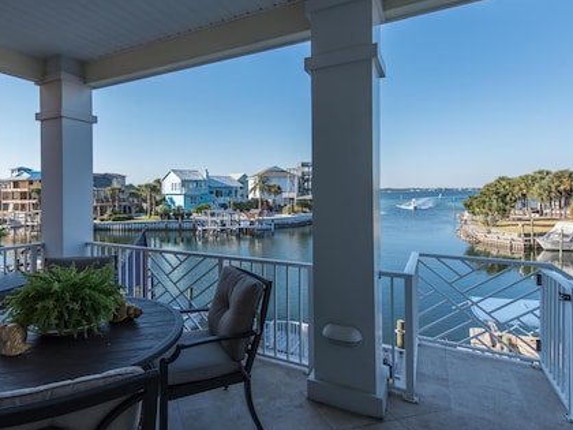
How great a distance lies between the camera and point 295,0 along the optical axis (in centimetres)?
272

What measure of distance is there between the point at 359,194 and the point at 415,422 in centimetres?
141

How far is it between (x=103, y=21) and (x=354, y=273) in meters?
2.83

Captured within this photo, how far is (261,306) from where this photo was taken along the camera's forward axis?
218 cm

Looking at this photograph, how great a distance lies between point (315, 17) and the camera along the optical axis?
2417 millimetres

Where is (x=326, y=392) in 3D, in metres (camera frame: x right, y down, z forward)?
(0.24, 1.16, 2.50)

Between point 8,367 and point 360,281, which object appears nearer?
point 8,367

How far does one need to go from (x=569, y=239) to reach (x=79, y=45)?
24.1 feet

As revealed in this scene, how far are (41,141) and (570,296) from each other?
4.76m

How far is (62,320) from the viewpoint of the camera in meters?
1.59

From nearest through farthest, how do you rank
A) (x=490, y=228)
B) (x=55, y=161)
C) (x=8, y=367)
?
(x=8, y=367) < (x=55, y=161) < (x=490, y=228)

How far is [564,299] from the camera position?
2.61m

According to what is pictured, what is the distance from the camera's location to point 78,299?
5.35 feet

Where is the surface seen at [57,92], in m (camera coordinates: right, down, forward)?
(-2.47, -1.33, 3.57)

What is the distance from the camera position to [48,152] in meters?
3.65

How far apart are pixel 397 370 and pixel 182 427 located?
170 cm

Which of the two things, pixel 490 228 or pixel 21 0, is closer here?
pixel 21 0

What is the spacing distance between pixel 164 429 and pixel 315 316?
115 centimetres

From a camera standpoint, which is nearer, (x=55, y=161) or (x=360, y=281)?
(x=360, y=281)

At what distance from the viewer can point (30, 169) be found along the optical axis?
16144 mm

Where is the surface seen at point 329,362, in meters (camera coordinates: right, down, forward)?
(0.26, 0.96, 2.51)

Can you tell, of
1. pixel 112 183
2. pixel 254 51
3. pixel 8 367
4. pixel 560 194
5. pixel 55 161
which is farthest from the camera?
pixel 112 183

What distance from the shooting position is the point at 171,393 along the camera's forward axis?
71.5 inches
